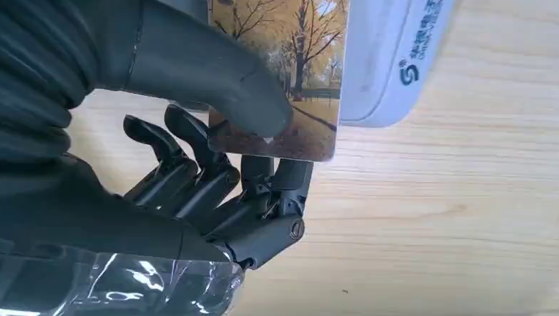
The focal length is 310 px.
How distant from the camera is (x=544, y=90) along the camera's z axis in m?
0.164

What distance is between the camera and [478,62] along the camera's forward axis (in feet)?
0.512

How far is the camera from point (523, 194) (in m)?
0.212

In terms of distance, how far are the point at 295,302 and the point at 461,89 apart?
0.822 ft

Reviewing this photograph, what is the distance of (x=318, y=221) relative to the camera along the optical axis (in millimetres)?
234

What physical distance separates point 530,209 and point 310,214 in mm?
161

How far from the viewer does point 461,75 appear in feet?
0.527

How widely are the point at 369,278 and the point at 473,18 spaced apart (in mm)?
225

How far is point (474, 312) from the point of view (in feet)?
1.027

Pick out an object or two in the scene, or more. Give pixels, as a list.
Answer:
- white sensor (391, 52)
- card (291, 52)

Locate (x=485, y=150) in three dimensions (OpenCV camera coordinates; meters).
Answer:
(0.128, -0.005, 0.190)

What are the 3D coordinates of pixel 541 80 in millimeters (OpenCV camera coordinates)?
(139, -41, 161)

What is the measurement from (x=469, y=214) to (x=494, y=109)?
0.294 ft

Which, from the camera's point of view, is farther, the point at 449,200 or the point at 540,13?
the point at 449,200

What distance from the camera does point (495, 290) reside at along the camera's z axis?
0.287 meters

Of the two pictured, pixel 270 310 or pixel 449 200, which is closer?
pixel 449 200

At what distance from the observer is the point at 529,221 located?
0.229 m

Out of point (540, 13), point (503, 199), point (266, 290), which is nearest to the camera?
point (540, 13)
